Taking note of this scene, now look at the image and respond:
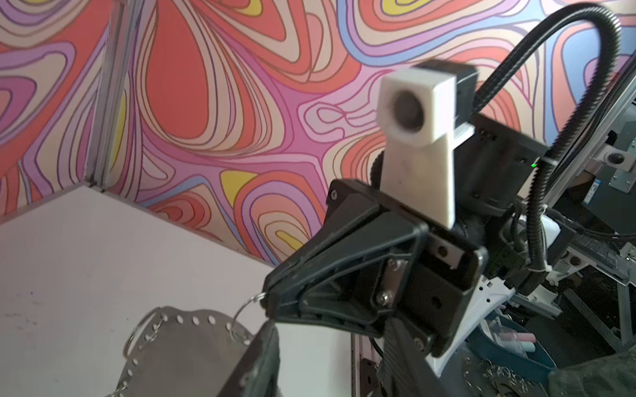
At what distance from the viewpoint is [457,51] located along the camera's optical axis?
1.877 feet

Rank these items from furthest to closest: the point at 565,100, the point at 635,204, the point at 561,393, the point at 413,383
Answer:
1. the point at 561,393
2. the point at 565,100
3. the point at 635,204
4. the point at 413,383

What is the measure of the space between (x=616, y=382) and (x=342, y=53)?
101.46 inches

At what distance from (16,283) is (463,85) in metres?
0.677

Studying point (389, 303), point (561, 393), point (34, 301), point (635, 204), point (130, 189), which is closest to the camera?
point (389, 303)

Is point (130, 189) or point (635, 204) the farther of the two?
point (130, 189)

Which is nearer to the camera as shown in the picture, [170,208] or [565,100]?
[565,100]

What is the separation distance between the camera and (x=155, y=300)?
0.566 metres

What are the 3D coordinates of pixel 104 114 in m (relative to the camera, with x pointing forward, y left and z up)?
(0.698, 0.501, 0.188)

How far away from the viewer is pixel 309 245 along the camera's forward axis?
153mm

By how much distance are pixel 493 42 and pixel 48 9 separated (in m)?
0.821

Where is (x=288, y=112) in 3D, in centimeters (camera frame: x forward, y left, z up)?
(66.2, 6.6, 18.7)

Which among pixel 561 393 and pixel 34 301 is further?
pixel 561 393

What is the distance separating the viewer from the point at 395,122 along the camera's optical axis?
0.158 metres

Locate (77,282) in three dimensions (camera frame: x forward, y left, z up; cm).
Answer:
(53.6, 41.3, -13.3)

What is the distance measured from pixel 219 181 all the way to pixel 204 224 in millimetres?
134

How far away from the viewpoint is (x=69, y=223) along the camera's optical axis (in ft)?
2.047

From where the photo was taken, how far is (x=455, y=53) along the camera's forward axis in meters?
0.574

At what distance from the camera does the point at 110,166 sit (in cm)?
77.5

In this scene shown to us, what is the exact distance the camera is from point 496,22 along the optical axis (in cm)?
54.4

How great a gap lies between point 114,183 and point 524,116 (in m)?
1.019

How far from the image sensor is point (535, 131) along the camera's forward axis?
0.625 metres

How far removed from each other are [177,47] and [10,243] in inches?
18.00
